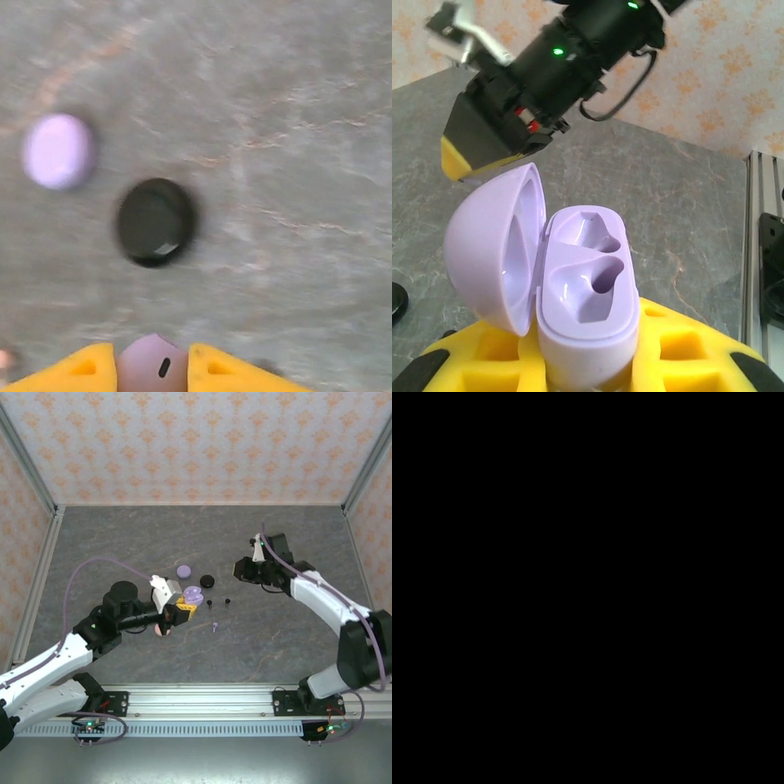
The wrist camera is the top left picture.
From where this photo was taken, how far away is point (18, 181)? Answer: 31.3 cm
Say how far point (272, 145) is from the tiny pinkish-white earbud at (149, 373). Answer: 16.2 cm
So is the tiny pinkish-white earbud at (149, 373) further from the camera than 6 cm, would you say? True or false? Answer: true
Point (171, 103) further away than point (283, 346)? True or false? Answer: true
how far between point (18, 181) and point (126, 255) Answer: 12.5 cm
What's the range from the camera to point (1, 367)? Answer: 28.2 cm
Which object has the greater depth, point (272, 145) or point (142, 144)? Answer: point (142, 144)
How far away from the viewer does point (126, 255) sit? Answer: 24.0 cm
